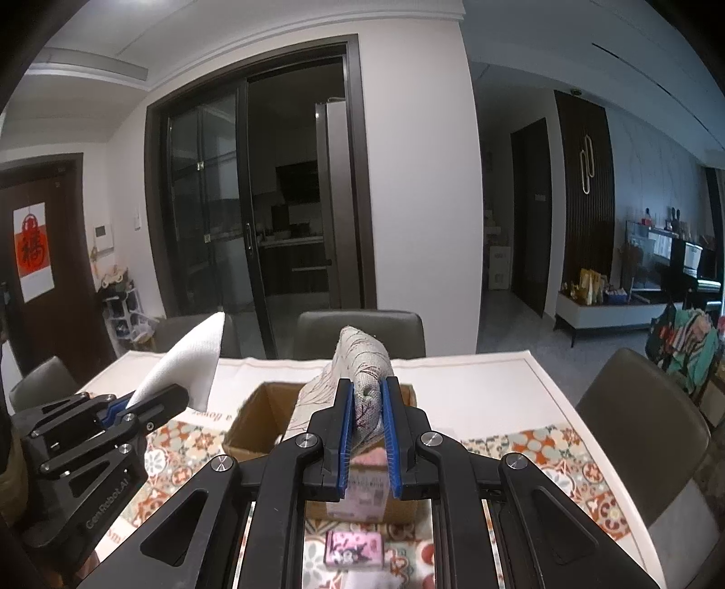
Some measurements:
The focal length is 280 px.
From the camera's point of view, which is nearer: the spot at pixel 143,311 or the spot at pixel 539,212? Reply in plain English. I'd say the spot at pixel 143,311.
How far are the spot at pixel 456,493 and the spot at pixel 143,311 from each other? Reply in plain English. About 238.7 centimeters.
How far away from the viewer does the spot at pixel 150,457 sit? Reply in plain English. 37.6 centimeters or so.
The spot at pixel 364,136 — depth? Reply in plain English. About 119.8 centimeters from the camera.
Is it the case that the spot at pixel 456,493 is closer to the camera than the spot at pixel 403,344? Answer yes or no. Yes
Along the viewing direction, how far away is the spot at pixel 327,119? Reply in plain English. It's about 135.2 centimeters away.
The spot at pixel 327,119 to the spot at pixel 539,212, how far? Reply in plain English. About 229.4 centimeters, straight-line.
